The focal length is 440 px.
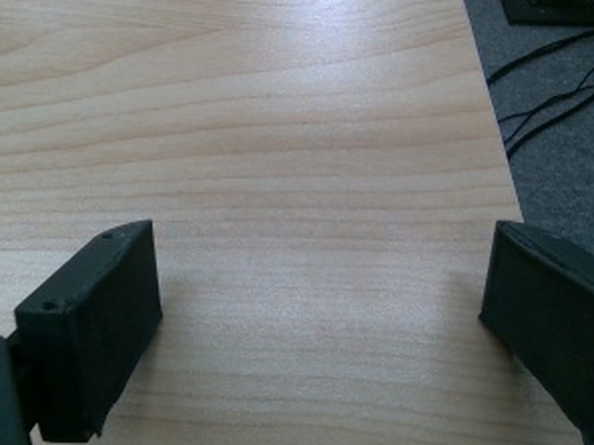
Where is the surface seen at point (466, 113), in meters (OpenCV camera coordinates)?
(0.052, -0.034, 0.135)

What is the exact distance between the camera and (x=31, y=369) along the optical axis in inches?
2.35

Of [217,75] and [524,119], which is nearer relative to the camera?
[217,75]

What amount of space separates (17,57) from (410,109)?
0.429 feet

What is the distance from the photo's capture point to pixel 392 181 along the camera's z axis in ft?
0.401

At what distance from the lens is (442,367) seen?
0.099m

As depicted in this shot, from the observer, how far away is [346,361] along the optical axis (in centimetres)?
9.9

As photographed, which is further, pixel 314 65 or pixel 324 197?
pixel 314 65

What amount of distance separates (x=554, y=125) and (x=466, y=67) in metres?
1.120

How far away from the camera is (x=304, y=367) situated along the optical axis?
0.321 feet

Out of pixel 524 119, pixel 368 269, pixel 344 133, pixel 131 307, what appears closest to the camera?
pixel 131 307

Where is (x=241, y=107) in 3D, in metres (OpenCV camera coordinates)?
(-0.017, -0.036, 0.134)

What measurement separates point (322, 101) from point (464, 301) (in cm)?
7.2

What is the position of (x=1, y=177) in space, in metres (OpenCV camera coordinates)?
(-0.084, -0.013, 0.120)

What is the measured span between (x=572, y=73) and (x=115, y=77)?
1.350 metres

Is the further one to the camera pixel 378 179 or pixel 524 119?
pixel 524 119

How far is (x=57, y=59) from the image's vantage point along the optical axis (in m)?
0.143

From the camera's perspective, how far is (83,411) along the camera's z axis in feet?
0.206

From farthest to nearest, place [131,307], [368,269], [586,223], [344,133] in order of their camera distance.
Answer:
[586,223]
[344,133]
[368,269]
[131,307]

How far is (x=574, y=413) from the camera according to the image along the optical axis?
0.225ft

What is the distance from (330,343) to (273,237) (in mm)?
30

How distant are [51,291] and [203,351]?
0.044m

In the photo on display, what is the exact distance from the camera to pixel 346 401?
0.311 ft
